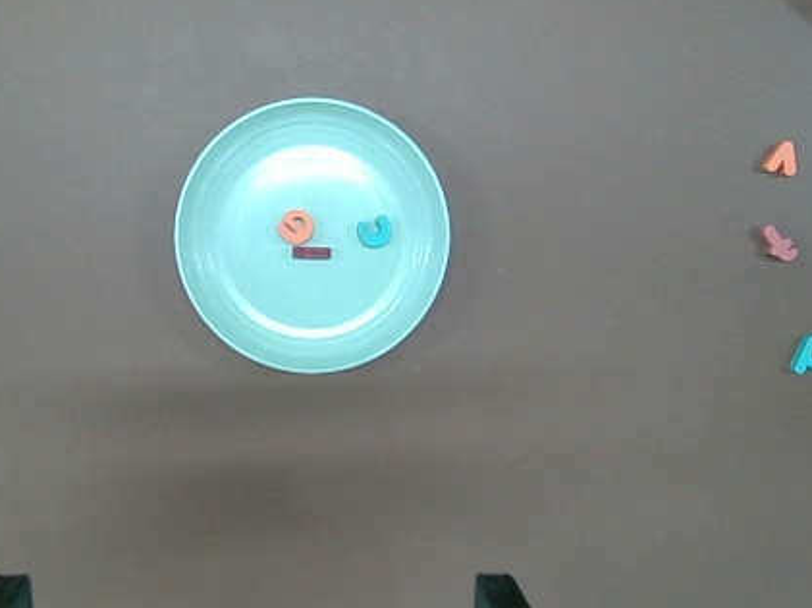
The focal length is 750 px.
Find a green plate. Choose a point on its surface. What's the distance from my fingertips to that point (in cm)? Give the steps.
Where the fingertips would meet: at (256, 590), depth ≈ 16.4 cm
Green plate: at (328, 159), depth ≈ 54.6 cm
Ahead = object depth - fingertip depth = 54.6 - 16.4 = 38.2 cm
Right of the fingertips ≈ 2.9 cm
Down from the fingertips ≈ -17.1 cm
Distance = √(ahead² + right² + down²) = √(38.2² + 2.9² + (-17.1)²) = 42.0 cm
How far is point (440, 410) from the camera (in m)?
0.58
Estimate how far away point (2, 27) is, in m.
0.54
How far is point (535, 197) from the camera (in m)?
0.56
